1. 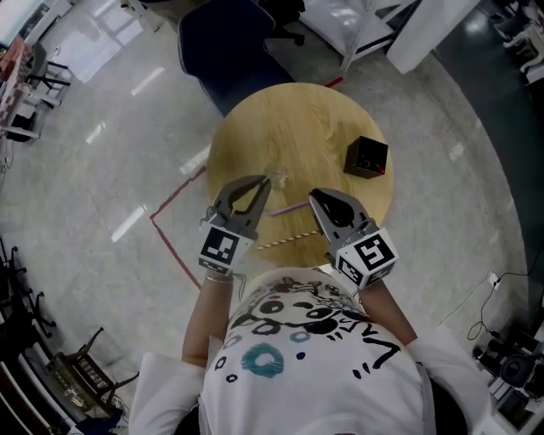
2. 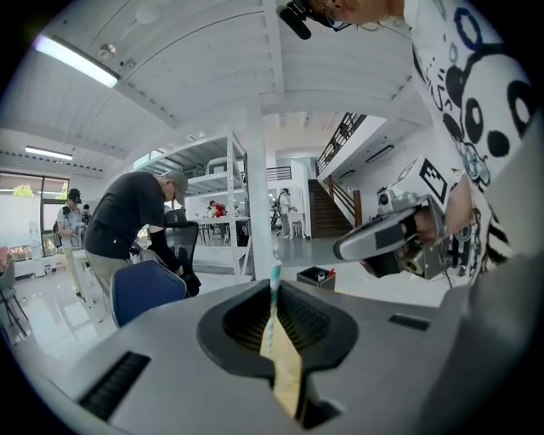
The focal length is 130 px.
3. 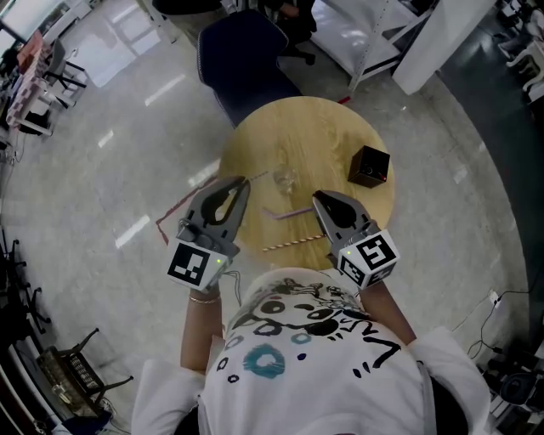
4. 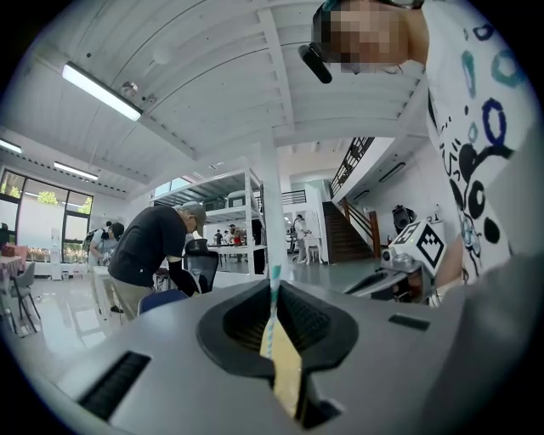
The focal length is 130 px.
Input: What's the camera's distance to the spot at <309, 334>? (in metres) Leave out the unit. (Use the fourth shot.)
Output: 0.07
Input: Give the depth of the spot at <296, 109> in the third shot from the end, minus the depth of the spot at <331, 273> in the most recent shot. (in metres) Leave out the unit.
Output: -0.97
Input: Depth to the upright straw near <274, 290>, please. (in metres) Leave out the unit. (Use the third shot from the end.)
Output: 0.10
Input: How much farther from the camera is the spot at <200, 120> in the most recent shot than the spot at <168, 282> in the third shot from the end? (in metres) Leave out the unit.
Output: 1.02
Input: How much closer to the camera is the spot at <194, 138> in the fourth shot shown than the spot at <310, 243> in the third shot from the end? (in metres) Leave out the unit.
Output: 1.24
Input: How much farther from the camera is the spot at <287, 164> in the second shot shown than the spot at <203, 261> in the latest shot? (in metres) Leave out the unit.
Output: 6.25
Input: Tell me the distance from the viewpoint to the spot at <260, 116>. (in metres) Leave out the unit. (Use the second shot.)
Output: 1.58
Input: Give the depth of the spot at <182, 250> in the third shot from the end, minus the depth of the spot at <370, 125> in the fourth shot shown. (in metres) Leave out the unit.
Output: -0.60
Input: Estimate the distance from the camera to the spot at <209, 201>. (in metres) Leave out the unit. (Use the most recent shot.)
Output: 1.55
